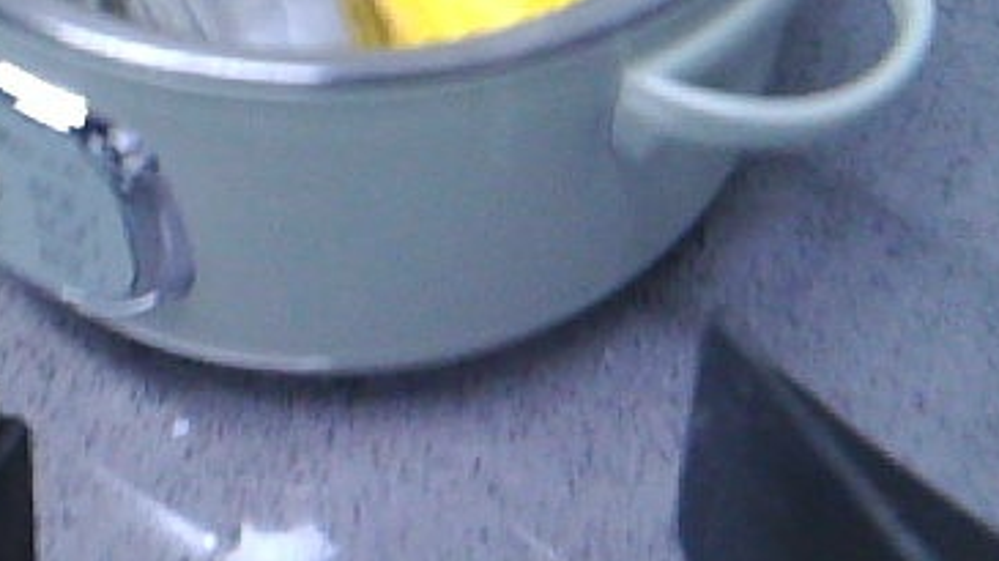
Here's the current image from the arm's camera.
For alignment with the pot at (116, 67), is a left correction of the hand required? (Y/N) Y
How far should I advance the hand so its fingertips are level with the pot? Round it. 14 centimeters
